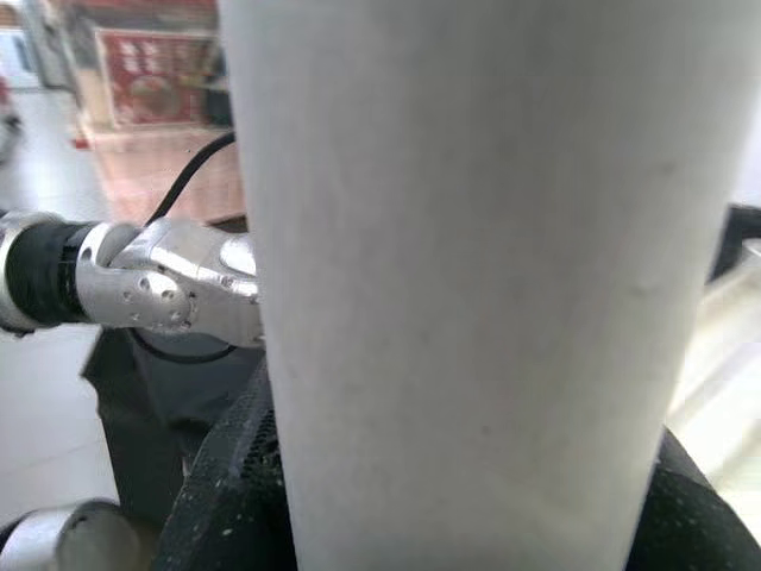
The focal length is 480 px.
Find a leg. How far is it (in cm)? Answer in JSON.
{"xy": [476, 274], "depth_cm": 4.5}
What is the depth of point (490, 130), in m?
0.041
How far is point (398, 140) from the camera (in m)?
0.042
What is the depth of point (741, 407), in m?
0.290
